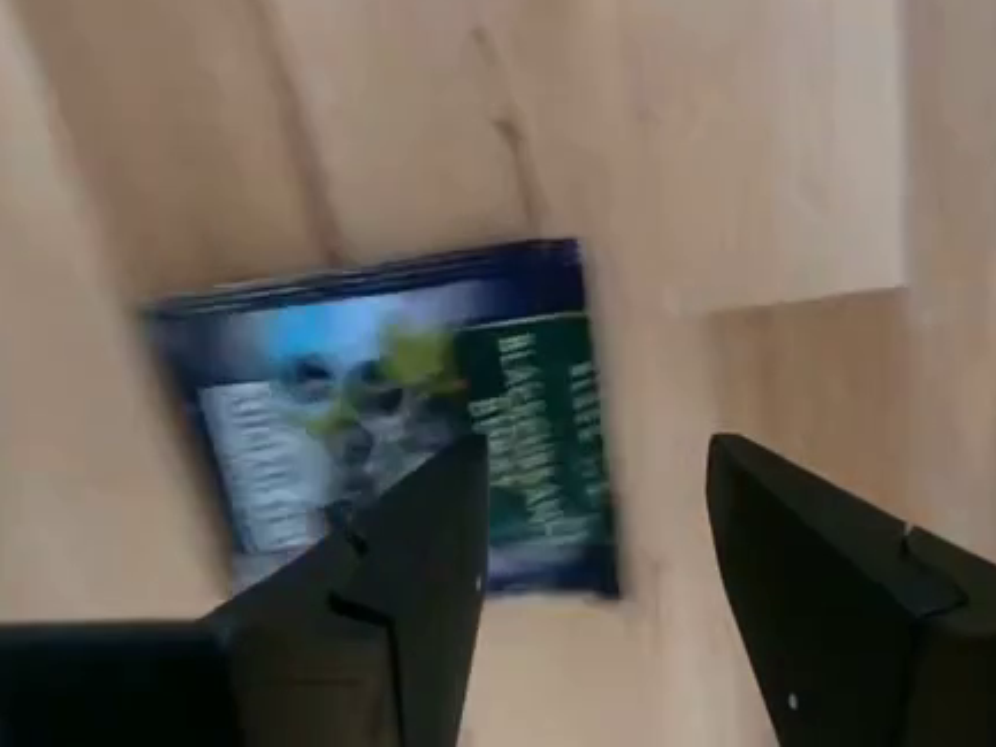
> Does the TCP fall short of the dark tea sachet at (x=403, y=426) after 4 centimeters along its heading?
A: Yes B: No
B
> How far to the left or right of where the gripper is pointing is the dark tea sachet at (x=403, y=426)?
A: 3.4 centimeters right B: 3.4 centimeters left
B
